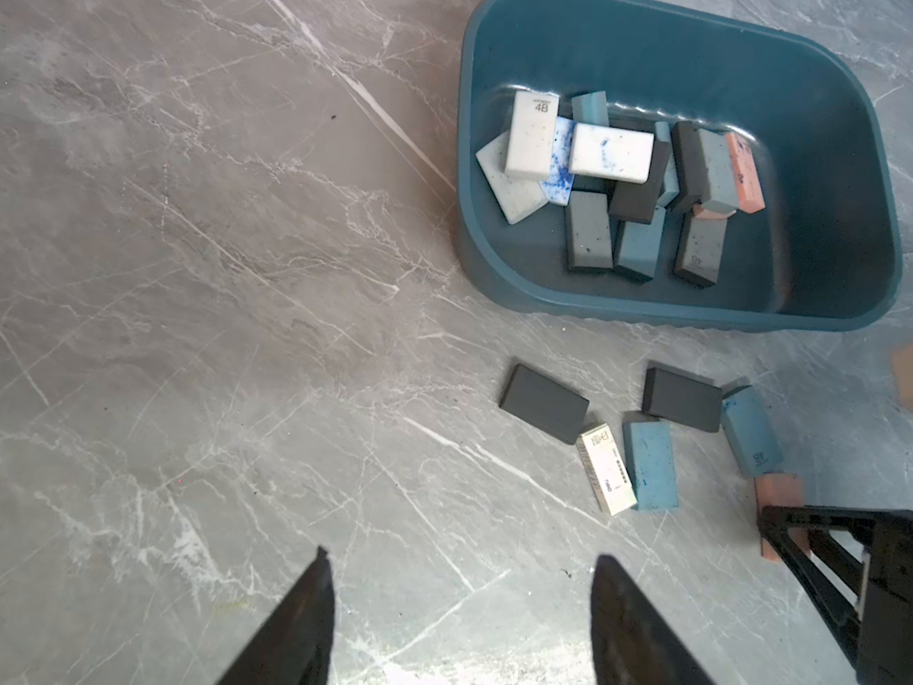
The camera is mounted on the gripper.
The horizontal direction the pink eraser at x=741, y=155 must move in the image to reach the dark grey eraser at x=539, y=400 is left.
Moving the dark teal storage box at x=810, y=261 over to the white eraser at x=613, y=151 requires a horizontal shift in the frame to the left.
best vertical move in the frame to get away from the pink eraser at x=741, y=155: down
